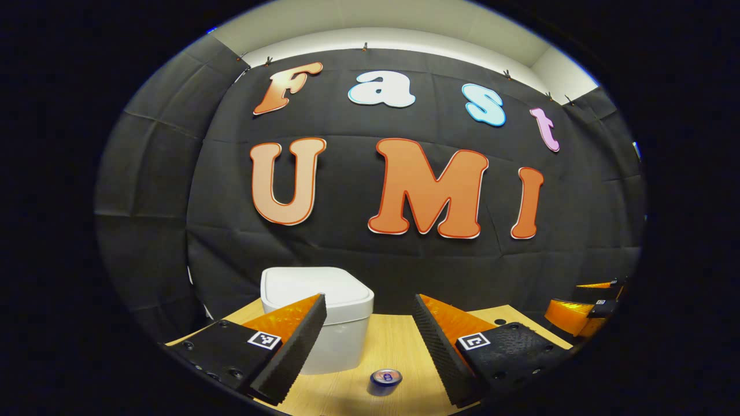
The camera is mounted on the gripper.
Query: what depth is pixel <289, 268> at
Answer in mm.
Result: I'd estimate 414 millimeters.
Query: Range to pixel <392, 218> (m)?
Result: I'd say 0.536 meters.
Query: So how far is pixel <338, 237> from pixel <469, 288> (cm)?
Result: Close to 53.6 centimeters.
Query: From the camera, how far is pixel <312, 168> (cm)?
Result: About 52.7 centimeters.
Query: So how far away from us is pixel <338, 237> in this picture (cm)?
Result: Depth: 56.1 centimeters.
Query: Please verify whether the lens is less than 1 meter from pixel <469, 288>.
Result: yes
